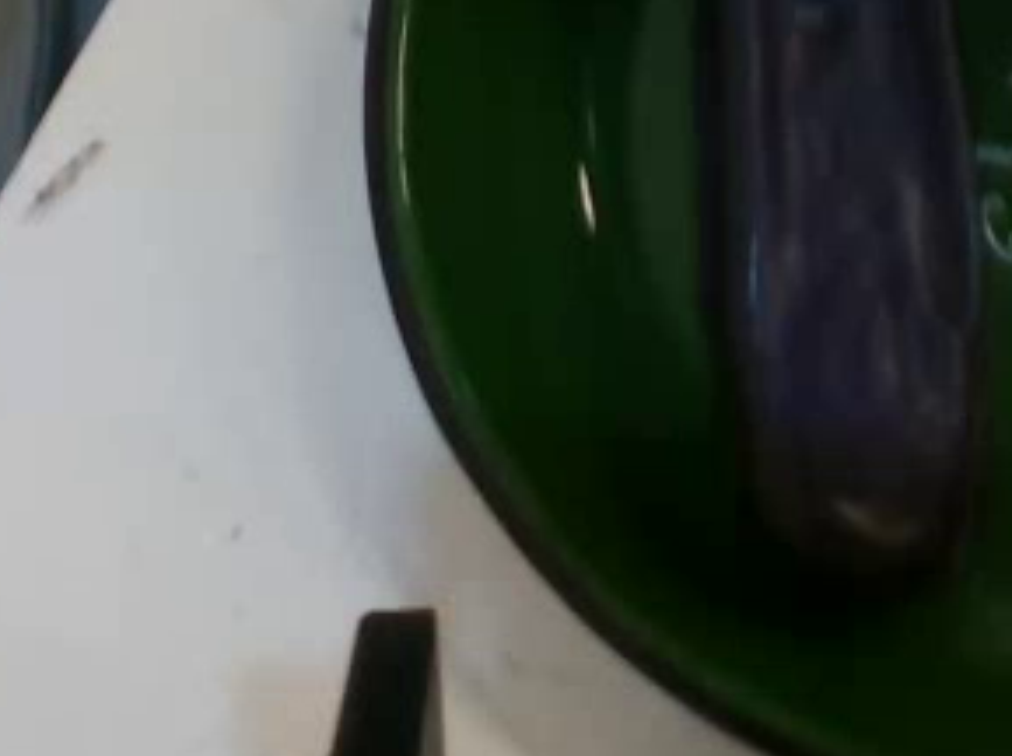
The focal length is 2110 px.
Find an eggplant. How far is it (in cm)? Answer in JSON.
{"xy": [842, 215], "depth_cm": 29.7}
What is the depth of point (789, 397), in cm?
29.6
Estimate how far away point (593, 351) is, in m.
0.338
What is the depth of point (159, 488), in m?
0.363
